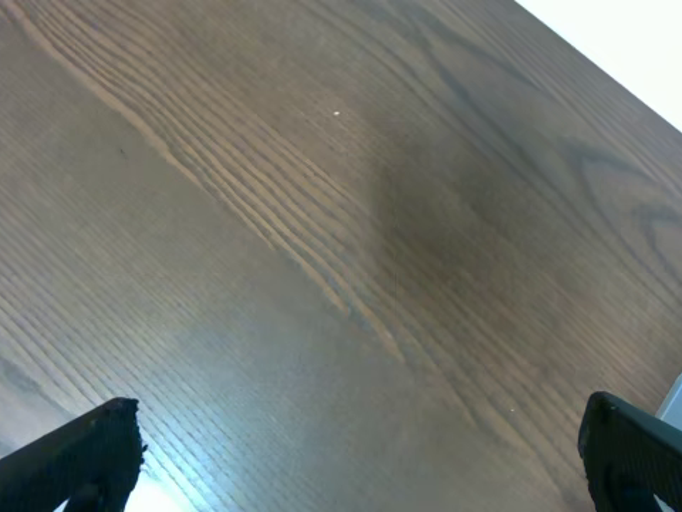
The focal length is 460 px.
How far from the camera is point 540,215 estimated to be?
1.350ft

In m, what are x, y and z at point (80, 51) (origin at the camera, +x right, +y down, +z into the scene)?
(-0.226, -0.177, 0.401)

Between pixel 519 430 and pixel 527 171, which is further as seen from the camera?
pixel 527 171

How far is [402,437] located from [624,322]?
0.221 m

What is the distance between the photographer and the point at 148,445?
0.337 meters

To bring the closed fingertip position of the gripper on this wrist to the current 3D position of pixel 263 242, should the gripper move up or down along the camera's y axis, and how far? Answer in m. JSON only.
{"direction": "up", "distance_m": 0.045}

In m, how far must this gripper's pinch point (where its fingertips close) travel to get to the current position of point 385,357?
0.279

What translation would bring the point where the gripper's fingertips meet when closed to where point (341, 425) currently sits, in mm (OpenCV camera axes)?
(-1, 96, 258)

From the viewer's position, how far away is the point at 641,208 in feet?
1.389

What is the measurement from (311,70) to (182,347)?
0.266m

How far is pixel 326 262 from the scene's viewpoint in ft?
1.250

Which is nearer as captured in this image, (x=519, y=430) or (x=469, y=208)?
(x=519, y=430)

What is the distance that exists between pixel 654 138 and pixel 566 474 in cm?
32.6

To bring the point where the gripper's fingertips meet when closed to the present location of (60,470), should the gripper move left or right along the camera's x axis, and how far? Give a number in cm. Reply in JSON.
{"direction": "left", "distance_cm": 4.5}

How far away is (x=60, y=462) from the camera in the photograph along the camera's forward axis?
0.072 metres

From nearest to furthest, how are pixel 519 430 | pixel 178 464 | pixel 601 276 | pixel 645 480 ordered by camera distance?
pixel 645 480 → pixel 178 464 → pixel 519 430 → pixel 601 276

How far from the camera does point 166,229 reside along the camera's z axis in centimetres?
37.4

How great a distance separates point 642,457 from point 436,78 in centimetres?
41.3

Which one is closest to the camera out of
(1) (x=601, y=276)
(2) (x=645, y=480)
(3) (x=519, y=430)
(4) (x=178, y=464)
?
(2) (x=645, y=480)

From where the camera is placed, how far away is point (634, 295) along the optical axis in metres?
0.403

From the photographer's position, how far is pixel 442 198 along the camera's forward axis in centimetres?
40.5

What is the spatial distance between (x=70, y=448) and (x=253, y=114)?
367 mm

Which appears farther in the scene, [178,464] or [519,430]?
[519,430]

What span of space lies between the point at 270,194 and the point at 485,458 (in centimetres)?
27.5

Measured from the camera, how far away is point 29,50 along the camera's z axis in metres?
0.396

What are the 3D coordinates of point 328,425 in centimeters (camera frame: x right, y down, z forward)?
(-0.9, 13.0, 35.2)

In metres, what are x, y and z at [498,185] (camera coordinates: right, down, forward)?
(0.142, -0.064, 0.414)
